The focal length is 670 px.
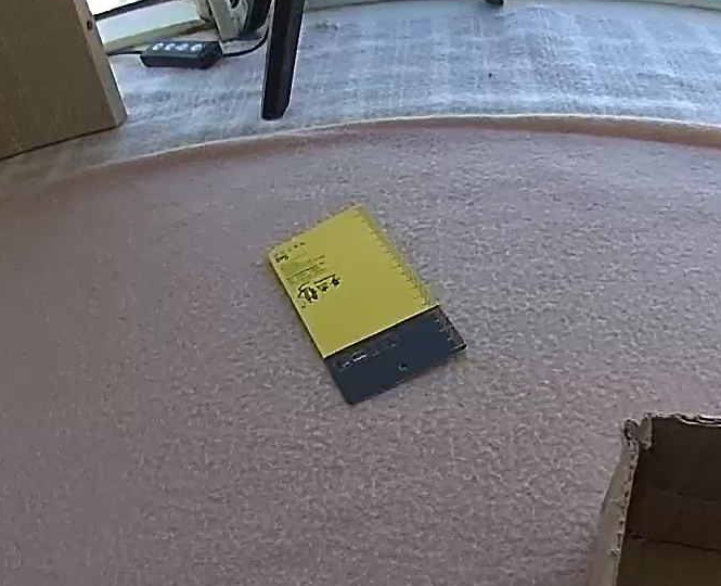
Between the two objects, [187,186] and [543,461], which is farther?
[187,186]

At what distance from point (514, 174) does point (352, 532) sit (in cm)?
18.4

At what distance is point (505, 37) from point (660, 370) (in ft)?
0.879

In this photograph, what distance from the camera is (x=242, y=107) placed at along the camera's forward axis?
397 mm

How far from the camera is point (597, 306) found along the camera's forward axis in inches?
9.82

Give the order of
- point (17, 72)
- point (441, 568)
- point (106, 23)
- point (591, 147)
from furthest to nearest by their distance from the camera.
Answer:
point (106, 23) → point (17, 72) → point (591, 147) → point (441, 568)

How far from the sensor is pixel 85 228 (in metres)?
0.344

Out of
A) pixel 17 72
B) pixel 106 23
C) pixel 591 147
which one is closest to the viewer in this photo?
pixel 591 147

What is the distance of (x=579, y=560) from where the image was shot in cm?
18.5

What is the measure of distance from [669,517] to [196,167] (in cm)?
28.9

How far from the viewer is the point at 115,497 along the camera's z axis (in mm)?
228

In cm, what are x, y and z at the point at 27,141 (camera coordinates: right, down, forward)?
(-22.7, -12.0, 42.4)

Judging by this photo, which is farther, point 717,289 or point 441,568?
point 717,289

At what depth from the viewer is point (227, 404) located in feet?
0.809

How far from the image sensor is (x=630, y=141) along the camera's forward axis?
0.315m

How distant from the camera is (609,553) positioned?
0.125m

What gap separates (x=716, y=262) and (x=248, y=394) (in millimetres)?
199

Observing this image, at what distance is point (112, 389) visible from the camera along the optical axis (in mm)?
263

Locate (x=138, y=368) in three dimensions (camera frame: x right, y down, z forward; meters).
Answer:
(-0.092, 0.028, 0.268)

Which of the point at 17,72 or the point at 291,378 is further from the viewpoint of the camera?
the point at 17,72

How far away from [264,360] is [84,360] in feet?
0.285

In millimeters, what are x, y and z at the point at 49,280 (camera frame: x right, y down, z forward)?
(-159, -14, 323)

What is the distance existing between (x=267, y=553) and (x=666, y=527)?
12.6 cm
